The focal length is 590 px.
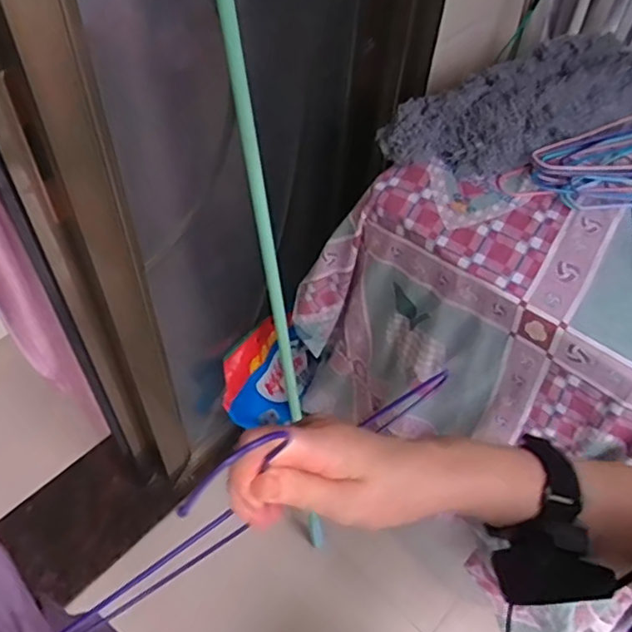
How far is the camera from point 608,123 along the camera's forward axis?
789 mm

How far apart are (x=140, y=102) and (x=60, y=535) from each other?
967 millimetres

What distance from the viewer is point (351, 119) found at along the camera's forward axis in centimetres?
109.2

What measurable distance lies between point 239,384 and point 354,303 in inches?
16.04

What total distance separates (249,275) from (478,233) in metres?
0.52

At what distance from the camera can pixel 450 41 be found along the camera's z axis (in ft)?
4.14

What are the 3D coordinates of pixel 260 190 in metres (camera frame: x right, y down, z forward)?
(-0.074, -0.168, 0.789)

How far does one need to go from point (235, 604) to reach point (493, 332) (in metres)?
0.83

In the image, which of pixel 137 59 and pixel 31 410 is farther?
pixel 31 410

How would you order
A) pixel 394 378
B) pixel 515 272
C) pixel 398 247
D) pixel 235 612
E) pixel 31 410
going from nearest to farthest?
pixel 515 272 < pixel 398 247 < pixel 394 378 < pixel 235 612 < pixel 31 410

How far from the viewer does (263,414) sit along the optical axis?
1373 millimetres

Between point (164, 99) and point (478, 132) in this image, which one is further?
point (164, 99)

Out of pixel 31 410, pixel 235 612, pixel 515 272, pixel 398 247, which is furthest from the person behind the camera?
pixel 31 410

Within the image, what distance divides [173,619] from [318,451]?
1.05m

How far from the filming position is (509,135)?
30.12 inches

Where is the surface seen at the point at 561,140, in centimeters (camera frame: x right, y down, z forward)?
(31.9, -22.9, 77.6)

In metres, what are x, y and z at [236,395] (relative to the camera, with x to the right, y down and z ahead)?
(-0.168, 0.167, 1.252)

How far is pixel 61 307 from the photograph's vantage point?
890mm

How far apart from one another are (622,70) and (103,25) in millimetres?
798

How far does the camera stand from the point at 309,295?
98.1cm

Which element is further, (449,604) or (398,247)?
(449,604)

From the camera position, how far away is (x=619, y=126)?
79.8 centimetres

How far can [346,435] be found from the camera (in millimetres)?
338
